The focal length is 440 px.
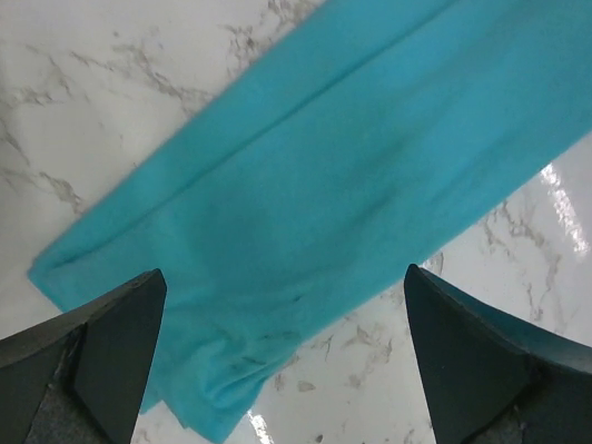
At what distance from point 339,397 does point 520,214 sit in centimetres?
16.7

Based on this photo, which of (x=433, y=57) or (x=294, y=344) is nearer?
(x=294, y=344)

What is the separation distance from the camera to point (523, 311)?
28.2 cm

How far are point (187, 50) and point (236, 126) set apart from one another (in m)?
0.06

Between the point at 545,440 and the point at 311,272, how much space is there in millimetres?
203

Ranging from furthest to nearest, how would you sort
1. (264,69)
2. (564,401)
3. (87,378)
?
(264,69) > (87,378) > (564,401)

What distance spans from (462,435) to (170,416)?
0.22m

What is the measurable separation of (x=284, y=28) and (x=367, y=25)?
5.5 cm

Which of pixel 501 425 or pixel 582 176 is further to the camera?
pixel 582 176

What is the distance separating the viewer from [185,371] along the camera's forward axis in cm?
26.2

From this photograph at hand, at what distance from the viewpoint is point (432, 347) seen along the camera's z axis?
12.3 cm

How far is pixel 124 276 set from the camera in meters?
0.27

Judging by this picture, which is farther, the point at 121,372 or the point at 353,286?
the point at 353,286

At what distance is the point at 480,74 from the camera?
0.29 metres

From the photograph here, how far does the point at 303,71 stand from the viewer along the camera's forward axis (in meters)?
0.28

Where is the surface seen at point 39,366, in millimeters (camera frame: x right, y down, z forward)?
(-45, 25, 75)

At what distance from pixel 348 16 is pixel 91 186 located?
0.20 m

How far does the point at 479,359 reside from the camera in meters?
0.09

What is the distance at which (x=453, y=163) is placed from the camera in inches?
11.03

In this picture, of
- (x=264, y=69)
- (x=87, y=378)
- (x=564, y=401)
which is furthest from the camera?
(x=264, y=69)

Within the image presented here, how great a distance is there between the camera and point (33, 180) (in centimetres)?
27.8

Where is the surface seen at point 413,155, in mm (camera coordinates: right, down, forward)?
(74, -42, 279)

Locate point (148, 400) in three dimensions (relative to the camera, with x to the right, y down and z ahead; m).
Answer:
(-0.091, 0.110, 0.266)
